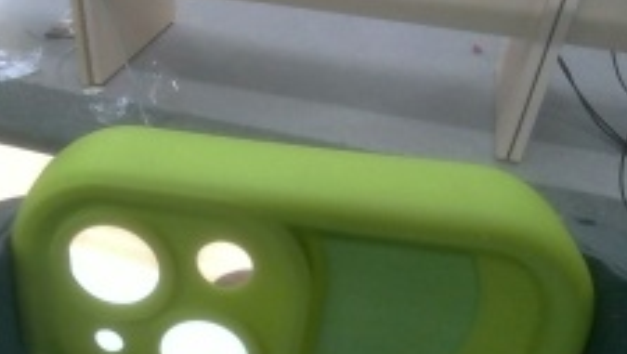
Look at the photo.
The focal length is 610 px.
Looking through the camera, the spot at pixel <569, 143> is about 1713 mm away.
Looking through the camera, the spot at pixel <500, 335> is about 85 mm away.
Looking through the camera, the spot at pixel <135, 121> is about 1607 mm away.
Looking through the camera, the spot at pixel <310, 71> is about 1935 mm away.
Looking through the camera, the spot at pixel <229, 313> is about 82 mm away.
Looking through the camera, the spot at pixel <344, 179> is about 80 mm away.
